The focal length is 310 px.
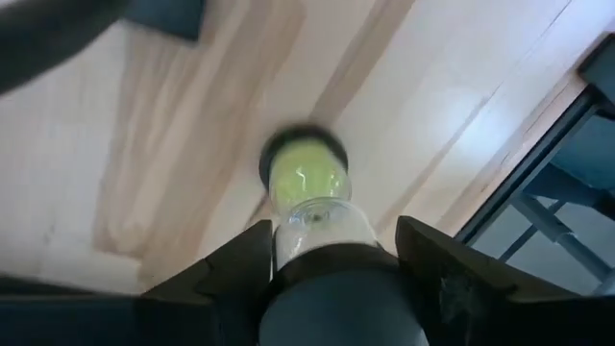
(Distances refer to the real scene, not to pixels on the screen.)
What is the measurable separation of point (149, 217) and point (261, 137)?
0.249 feet

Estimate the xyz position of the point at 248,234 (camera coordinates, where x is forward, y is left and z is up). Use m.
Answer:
(0.091, 0.018, -0.017)

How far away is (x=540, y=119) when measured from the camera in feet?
0.604

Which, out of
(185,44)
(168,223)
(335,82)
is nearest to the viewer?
(185,44)

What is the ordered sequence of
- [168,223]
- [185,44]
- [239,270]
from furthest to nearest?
[168,223] → [185,44] → [239,270]

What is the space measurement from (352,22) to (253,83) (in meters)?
0.052

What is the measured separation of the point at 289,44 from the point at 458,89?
0.093 meters

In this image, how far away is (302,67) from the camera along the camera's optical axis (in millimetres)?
143

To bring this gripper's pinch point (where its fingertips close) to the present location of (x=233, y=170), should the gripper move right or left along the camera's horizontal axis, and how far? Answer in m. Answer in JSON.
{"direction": "left", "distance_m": 0.050}

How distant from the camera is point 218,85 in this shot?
140mm

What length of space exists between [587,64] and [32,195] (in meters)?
0.298

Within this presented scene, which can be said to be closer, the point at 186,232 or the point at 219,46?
the point at 219,46

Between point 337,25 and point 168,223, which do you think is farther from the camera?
point 168,223

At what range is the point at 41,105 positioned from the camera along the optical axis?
130 mm

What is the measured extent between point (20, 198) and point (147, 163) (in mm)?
62

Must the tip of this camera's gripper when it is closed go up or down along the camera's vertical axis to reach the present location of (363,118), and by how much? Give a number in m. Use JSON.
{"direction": "up", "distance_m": 0.049}

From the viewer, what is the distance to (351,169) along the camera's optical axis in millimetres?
177

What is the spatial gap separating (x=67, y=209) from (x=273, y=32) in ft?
0.441

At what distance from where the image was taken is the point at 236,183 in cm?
16.7

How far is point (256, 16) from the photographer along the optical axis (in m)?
0.129

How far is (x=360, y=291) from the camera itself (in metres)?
0.069

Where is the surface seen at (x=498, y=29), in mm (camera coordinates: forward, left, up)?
(152, -93, 72)

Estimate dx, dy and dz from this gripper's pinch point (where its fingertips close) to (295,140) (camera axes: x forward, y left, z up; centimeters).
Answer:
(4.4, 1.7, 3.6)

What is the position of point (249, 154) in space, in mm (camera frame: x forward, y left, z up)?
(160, 31, 11)

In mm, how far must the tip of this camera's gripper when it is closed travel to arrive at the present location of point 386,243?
114

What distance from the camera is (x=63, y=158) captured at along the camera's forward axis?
0.143 meters

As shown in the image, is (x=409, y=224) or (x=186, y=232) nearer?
(x=409, y=224)
